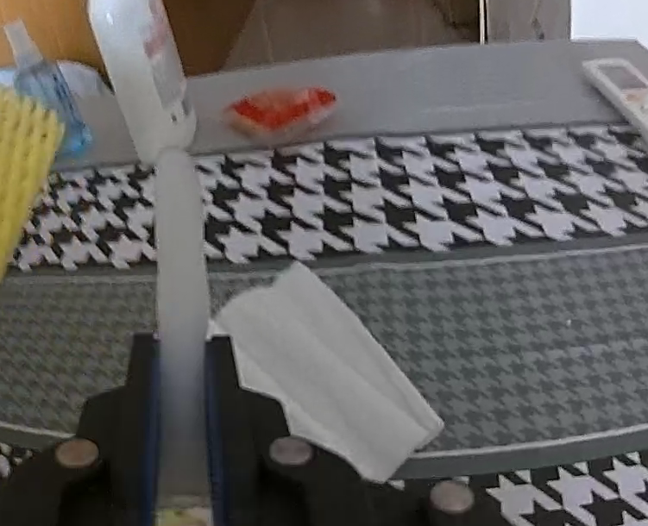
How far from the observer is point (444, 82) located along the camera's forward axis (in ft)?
1.382

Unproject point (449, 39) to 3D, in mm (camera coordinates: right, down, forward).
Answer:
(683, -1085, 2458)

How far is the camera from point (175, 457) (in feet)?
0.331

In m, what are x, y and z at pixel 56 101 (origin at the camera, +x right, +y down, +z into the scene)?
(-0.214, -0.132, 0.375)

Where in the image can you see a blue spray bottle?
(41,89)

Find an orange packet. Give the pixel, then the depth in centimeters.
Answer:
[278,110], 36.8 centimeters

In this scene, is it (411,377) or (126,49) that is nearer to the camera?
(411,377)

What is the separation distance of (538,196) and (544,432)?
0.154m

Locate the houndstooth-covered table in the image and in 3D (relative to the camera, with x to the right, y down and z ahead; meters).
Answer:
[481, 188], at (0.097, -0.042, 0.310)

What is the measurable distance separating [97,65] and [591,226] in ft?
4.735

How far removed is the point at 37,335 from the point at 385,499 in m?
0.242

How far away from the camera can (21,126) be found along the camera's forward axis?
156mm

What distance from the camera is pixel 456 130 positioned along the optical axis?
1.188ft

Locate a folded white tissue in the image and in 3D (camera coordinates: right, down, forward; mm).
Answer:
(321, 378), at (0, 46, 213)

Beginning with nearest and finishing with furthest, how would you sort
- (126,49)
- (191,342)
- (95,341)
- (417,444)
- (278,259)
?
(191,342) → (417,444) → (95,341) → (278,259) → (126,49)

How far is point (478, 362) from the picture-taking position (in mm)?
220

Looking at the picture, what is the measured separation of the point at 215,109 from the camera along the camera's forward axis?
433 mm

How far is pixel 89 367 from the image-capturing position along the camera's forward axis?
236 millimetres

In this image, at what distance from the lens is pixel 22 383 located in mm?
230

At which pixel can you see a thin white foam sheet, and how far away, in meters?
(179, 266), 0.134 meters

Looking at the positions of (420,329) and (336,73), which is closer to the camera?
(420,329)
